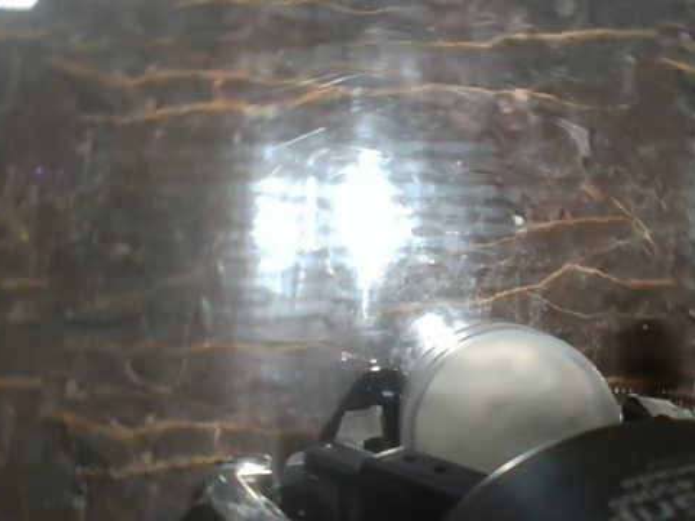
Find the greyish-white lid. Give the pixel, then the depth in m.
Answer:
[510,394], 0.201 m

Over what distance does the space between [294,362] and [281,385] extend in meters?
0.011

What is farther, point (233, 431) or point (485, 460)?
point (233, 431)

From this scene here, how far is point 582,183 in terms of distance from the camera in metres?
0.273

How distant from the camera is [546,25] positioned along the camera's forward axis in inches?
10.93

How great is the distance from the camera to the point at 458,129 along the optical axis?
0.906ft

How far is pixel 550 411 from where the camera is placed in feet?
0.647

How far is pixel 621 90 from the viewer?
27.5 centimetres

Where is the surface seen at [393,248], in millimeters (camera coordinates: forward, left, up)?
(274, -19, 5)

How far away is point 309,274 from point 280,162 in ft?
0.159

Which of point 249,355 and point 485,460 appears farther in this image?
point 249,355

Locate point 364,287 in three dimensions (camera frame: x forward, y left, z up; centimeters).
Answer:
(27.4, -0.7, -1.1)

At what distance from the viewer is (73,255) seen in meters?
0.278

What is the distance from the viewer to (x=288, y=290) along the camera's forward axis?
0.274 metres

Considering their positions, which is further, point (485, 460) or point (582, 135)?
point (582, 135)

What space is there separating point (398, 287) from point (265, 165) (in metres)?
0.076

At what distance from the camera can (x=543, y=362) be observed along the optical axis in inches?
7.84
